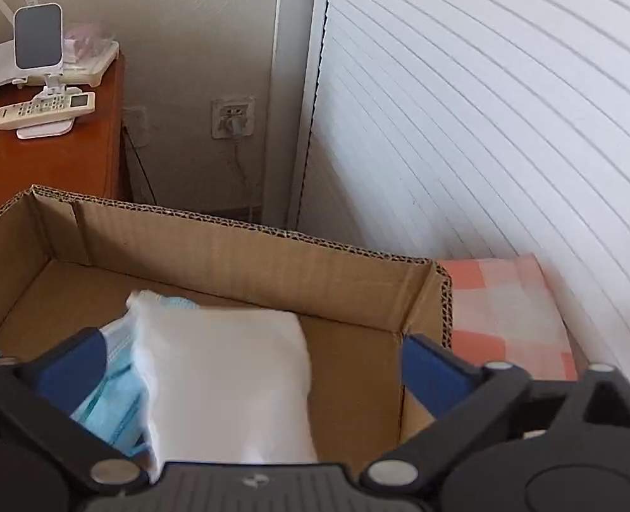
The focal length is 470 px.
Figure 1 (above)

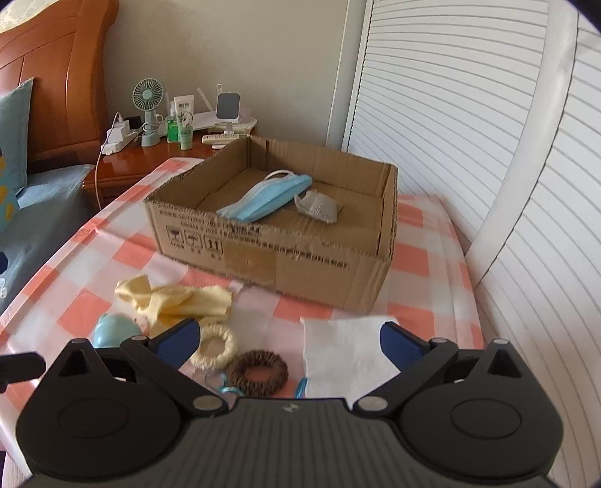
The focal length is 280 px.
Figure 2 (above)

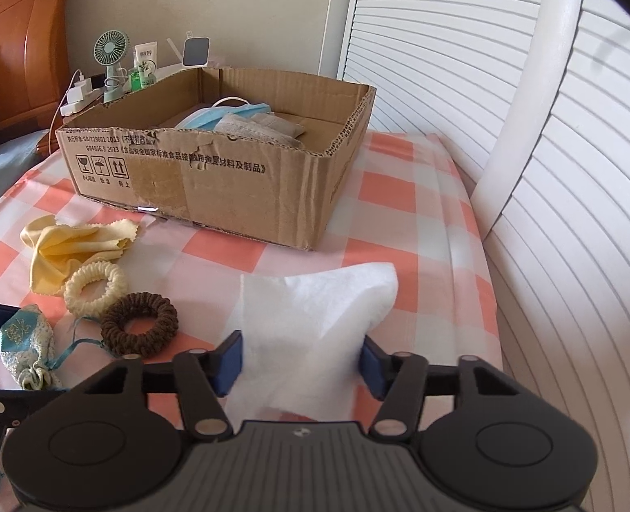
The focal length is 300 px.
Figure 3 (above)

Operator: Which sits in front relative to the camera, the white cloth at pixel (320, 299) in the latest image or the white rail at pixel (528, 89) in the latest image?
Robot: I'd say the white cloth.
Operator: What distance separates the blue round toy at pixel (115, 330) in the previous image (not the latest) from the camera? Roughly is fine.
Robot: I'd estimate 7 inches.
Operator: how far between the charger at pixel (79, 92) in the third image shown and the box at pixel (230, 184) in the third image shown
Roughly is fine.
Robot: Approximately 31 inches.
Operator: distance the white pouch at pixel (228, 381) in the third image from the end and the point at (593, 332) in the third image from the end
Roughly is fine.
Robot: I'd say 11 inches.
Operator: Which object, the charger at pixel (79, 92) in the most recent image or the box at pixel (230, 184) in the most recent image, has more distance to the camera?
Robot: Farther: the charger
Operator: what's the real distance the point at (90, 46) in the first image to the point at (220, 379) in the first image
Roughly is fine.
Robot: Close to 24 inches.
